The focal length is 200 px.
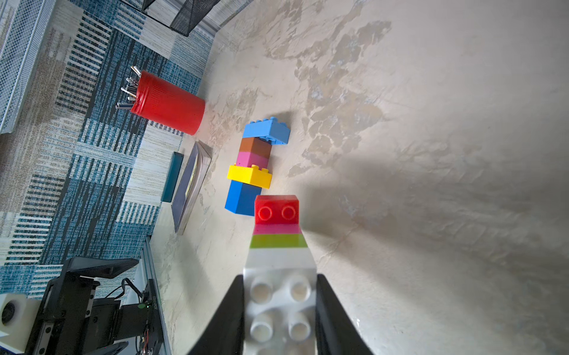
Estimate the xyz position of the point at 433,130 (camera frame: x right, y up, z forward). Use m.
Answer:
(0.110, 0.031, 0.144)

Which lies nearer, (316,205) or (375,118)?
(375,118)

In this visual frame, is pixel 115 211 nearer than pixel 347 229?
No

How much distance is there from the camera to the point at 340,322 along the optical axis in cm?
6.7

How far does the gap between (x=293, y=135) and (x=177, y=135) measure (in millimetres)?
614

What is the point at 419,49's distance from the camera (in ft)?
0.54

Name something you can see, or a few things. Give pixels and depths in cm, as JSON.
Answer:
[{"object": "white brick", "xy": [278, 264], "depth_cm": 8.9}]

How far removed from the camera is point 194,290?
14.05 inches

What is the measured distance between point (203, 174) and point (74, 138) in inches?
17.61

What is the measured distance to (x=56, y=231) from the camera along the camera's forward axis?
23.31 inches

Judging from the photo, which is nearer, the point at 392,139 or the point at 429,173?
the point at 429,173

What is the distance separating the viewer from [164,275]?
494 mm

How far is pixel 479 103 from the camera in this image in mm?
129

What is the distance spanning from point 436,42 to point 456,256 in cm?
14.8

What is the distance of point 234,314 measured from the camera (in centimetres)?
7.2

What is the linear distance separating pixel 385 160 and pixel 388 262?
74 millimetres

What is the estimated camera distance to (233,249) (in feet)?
0.97

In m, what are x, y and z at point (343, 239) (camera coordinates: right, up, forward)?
(0.055, -0.052, 0.175)
